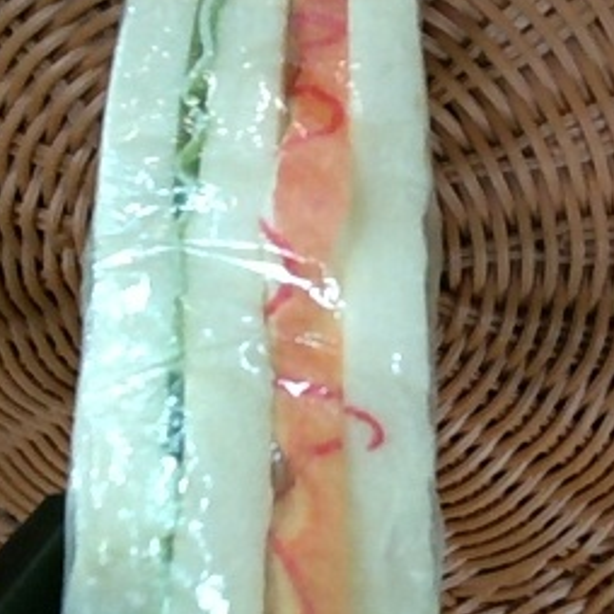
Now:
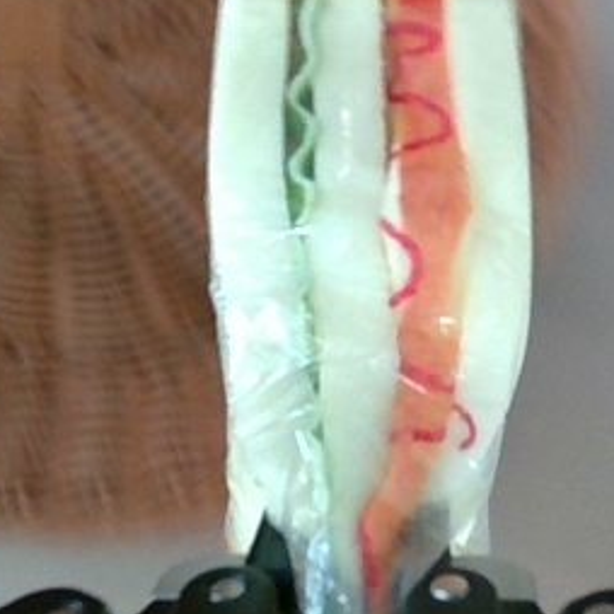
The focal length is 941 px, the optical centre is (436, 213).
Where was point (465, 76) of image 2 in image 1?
moved
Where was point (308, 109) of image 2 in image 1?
moved
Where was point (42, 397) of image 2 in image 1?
out of view
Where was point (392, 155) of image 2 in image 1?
moved
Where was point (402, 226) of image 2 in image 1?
moved
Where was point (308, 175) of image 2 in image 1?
moved
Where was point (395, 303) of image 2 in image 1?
moved
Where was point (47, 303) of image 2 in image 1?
hidden
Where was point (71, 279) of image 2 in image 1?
hidden
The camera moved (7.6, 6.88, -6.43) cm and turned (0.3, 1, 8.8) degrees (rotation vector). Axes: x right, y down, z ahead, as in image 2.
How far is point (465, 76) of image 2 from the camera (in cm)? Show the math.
Match in image 1: it moved, so can't triangulate
Estimated depth ~ 13.0 cm
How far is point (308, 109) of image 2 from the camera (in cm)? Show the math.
Match in image 1: it moved, so can't triangulate
Estimated depth ~ 12.9 cm
